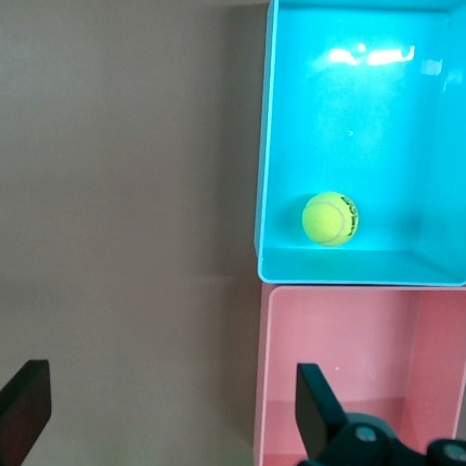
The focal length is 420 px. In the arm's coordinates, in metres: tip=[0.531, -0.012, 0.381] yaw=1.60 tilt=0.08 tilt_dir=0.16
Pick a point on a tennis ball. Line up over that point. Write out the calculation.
Tennis ball: at (329, 212)
Going straight down, the gripper lands at: (189, 208)
Error right in the picture ≈ 0.164 m
Error up in the picture ≈ 0.001 m
Picture right, in the arm's axes = (cos(yaw), sin(yaw)) = (cos(1.60), sin(1.60)) = (-0.029, 1.000)
Picture up, in the arm's axes = (-sin(yaw), cos(yaw)) = (-1.000, -0.029)
Move = error right * picture right + error up * picture up = 0.164 * (-0.029, 1.000) + 0.001 * (-1.000, -0.029) = (-0.006, 0.164) m
Goal = tip + move = (0.531, -0.012) + (-0.006, 0.164) = (0.525, 0.152) m
Distance to move = sqrt((-0.006)^2 + 0.164^2) = 0.164 m
Lined up before the move (within 0.02 m)? 0.164 >= 0.02, so no
